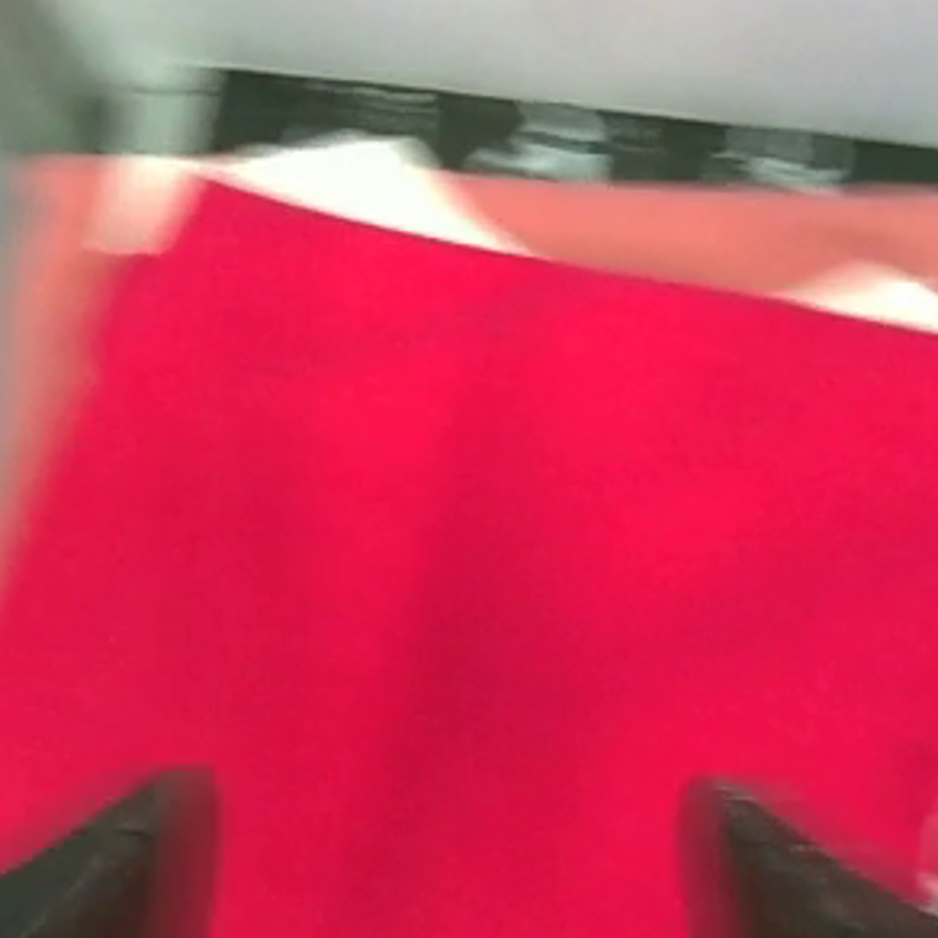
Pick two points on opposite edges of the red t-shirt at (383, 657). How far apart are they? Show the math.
Actual size: about 21.6 cm
Endpoints: (18, 544), (929, 827)
Apparent size = sqrt((929 - 18)^2 + (827 - 544)^2) = 954 px
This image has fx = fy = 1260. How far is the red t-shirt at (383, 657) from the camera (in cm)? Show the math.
Distance = focal length * actual size / apparent size = 1260 * 21.6 / 954 = 28.5 cm
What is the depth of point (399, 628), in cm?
28.7
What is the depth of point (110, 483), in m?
0.29
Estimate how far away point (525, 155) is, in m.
0.36
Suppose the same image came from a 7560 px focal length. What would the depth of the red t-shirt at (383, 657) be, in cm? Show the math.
Distance = focal length * actual size / apparent size = 7560 * 21.6 / 954 = 171.2 cm
